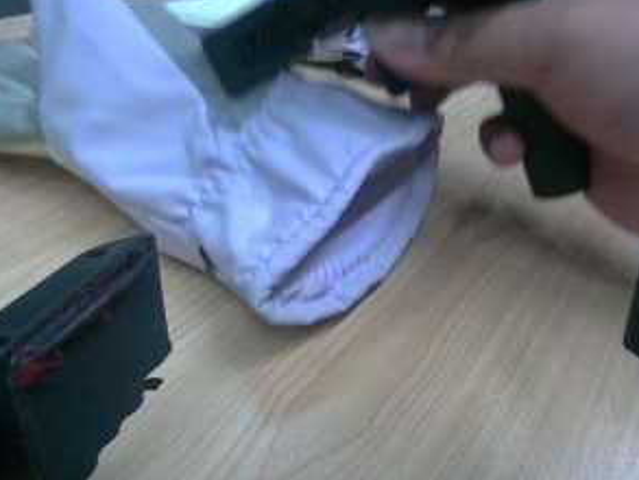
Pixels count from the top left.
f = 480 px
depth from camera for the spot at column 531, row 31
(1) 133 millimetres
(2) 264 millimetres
(1)
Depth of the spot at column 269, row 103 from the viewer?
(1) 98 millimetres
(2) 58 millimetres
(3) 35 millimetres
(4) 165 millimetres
(4)
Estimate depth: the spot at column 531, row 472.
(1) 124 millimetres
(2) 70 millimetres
(1)
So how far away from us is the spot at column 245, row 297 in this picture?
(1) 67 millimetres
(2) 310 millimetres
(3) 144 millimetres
(3)
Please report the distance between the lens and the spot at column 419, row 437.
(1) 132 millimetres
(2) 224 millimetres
(1)
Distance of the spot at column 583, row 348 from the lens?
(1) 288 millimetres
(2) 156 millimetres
(2)
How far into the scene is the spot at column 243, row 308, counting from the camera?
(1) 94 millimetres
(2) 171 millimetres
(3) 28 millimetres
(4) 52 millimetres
(2)
